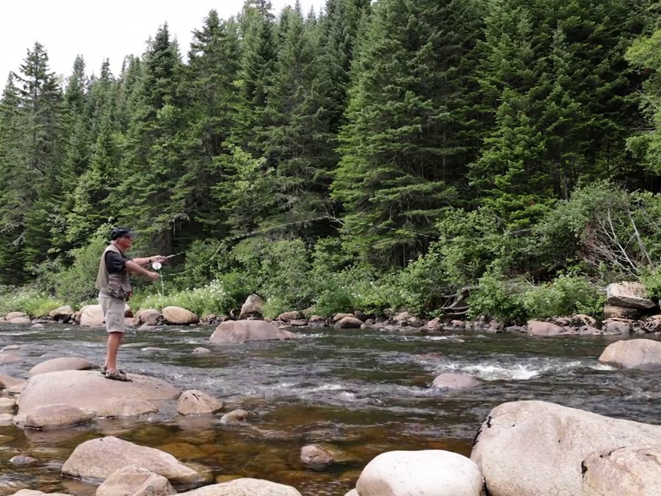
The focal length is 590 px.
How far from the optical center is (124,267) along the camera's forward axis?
7.58 m

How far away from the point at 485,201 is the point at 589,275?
5175mm

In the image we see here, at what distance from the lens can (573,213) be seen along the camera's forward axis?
62.4 ft

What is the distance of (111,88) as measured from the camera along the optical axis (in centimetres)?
6824

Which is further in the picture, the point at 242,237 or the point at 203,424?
the point at 242,237

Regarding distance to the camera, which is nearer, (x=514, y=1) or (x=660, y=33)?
(x=660, y=33)

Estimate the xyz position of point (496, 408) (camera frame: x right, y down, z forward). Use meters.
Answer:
(1.43, 1.39, 5.07)

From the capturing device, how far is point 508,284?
1826 cm

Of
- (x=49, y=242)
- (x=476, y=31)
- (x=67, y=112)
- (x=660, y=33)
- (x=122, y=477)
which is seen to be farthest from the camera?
(x=67, y=112)

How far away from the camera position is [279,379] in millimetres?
9003

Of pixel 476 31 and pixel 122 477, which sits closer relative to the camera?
pixel 122 477

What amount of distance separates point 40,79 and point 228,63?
19148 millimetres

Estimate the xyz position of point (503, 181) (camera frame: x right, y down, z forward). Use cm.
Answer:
(660, -253, 2230)

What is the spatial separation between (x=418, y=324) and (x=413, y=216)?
651 centimetres

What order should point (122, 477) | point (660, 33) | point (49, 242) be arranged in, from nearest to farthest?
point (122, 477), point (660, 33), point (49, 242)

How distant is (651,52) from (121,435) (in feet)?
70.6

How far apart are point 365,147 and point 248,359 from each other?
1503 cm

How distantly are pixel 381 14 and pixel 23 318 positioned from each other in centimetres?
2153

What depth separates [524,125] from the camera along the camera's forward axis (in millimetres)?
23511

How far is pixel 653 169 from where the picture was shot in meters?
22.1

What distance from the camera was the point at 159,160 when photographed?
31719mm

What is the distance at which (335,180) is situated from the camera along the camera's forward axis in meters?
27.9

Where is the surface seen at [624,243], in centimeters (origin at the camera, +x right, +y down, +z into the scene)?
(937, -14, 1860)
